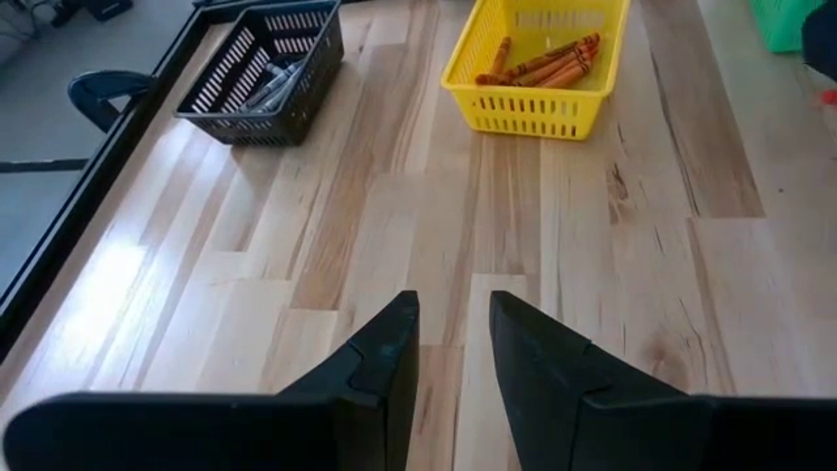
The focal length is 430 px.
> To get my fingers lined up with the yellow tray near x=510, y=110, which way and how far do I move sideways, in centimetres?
5.3cm to the right
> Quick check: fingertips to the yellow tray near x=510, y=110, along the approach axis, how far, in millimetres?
219mm
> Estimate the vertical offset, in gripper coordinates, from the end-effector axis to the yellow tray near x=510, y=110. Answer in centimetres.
3.9cm up
